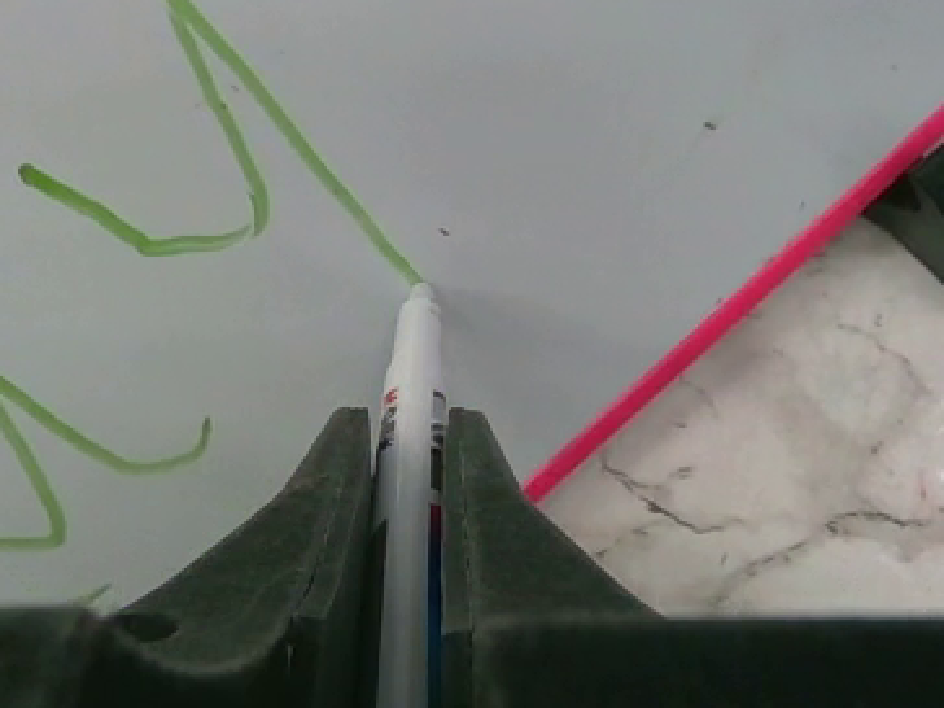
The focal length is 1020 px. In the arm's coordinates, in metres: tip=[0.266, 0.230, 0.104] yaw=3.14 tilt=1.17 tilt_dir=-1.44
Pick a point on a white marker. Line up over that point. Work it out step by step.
White marker: pixel (413, 395)
Where the gripper would land: (416, 438)
Error right in the picture ≈ -0.001 m
Error up in the picture ≈ 0.007 m
Picture right, in the arm's axes = (cos(yaw), sin(yaw)) = (cos(3.14), sin(3.14)) = (-1.000, 0.002)
Picture up, in the arm's axes = (-sin(yaw), cos(yaw)) = (-0.002, -1.000)
Move = error right * picture right + error up * picture up = -0.001 * (-1.000, 0.002) + 0.007 * (-0.002, -1.000) = (0.001, -0.007) m
Target = tip + move = (0.266, 0.230) + (0.001, -0.007) = (0.267, 0.223) m
Distance to move = sqrt(0.001^2 + (-0.007)^2) = 0.007 m
Lined up already (within 0.02 m)? 0.007 < 0.02, so yes
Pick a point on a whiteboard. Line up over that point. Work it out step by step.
Whiteboard: pixel (84, 19)
Where the gripper would land: (416, 438)
Error right in the picture ≈ -0.058 m
Error up in the picture ≈ 0.076 m
Picture right, in the arm's axes = (cos(yaw), sin(yaw)) = (cos(3.14), sin(3.14)) = (-1.000, 0.002)
Picture up, in the arm's axes = (-sin(yaw), cos(yaw)) = (-0.002, -1.000)
Move = error right * picture right + error up * picture up = -0.058 * (-1.000, 0.002) + 0.076 * (-0.002, -1.000) = (0.058, -0.076) m
Target = tip + move = (0.266, 0.230) + (0.058, -0.076) = (0.324, 0.154) m
Distance to move = sqrt(0.058^2 + (-0.076)^2) = 0.096 m
Lined up already (within 0.02 m)? 0.096 >= 0.02, so no
